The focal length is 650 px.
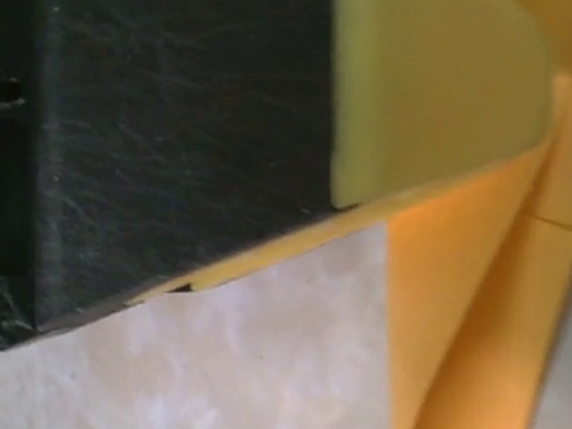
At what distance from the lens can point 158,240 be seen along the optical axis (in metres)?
0.06

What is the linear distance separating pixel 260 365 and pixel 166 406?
2.09 inches

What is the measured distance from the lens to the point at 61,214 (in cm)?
6.1

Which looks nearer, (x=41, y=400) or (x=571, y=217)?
(x=571, y=217)

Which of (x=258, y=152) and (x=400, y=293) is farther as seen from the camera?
(x=400, y=293)

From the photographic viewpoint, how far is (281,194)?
0.06m

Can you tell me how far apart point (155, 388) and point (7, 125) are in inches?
6.20

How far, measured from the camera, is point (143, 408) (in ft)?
0.71

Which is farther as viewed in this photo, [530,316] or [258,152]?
[530,316]

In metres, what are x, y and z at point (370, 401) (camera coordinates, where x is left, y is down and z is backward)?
(-0.019, 0.041, -0.140)

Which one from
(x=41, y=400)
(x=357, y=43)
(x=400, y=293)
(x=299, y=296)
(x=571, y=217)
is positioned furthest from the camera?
(x=41, y=400)

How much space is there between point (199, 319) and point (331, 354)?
54 millimetres

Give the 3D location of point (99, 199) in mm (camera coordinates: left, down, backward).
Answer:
(17, -1, -60)

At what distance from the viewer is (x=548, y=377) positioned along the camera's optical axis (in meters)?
0.11

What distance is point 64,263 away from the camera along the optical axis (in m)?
0.06

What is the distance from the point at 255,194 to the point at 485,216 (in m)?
0.07

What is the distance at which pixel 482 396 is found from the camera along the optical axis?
0.391 feet

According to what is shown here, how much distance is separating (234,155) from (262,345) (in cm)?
11.6

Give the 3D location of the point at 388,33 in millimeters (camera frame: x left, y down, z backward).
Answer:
(-9, -16, -58)

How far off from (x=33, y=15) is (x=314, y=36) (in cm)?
2.7

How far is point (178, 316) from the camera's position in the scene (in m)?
0.20

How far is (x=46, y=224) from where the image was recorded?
6.1cm

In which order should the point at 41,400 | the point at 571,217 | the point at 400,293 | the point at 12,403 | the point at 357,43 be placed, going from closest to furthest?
the point at 357,43 → the point at 571,217 → the point at 400,293 → the point at 41,400 → the point at 12,403
